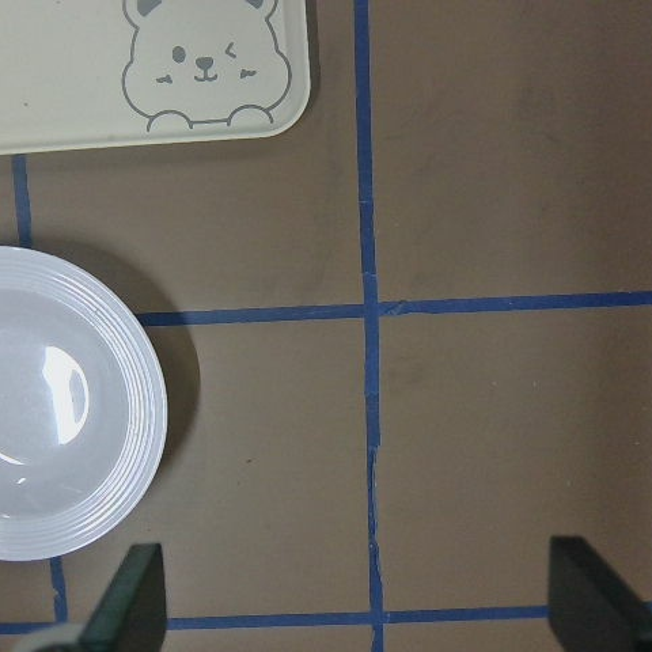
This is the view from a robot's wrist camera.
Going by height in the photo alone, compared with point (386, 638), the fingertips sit higher.
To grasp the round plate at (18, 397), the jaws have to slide left.
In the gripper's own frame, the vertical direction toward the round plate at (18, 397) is down.
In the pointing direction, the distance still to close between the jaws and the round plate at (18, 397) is 0.300 m.
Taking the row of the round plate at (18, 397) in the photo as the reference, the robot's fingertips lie below it.
